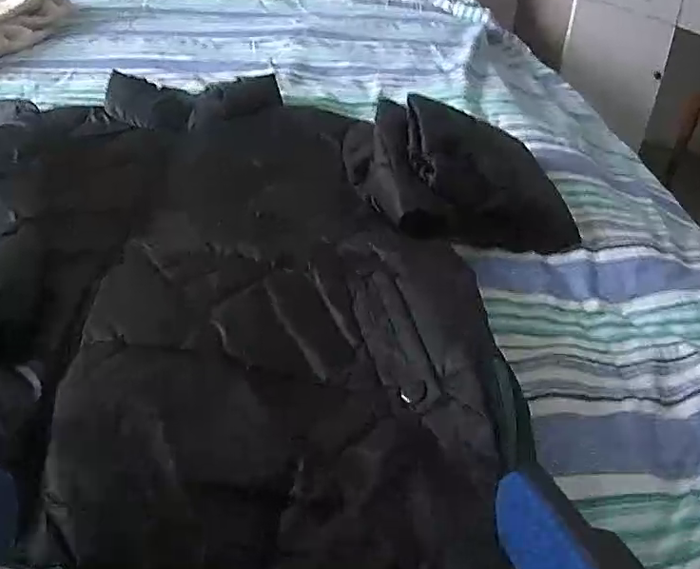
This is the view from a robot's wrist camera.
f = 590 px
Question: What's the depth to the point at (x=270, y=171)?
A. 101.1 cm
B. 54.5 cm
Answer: B. 54.5 cm

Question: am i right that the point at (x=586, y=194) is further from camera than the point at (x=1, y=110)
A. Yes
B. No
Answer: A. Yes

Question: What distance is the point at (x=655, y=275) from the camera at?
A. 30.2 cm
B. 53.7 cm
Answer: B. 53.7 cm

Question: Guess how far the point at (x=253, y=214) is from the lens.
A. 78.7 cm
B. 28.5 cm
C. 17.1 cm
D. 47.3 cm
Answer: D. 47.3 cm

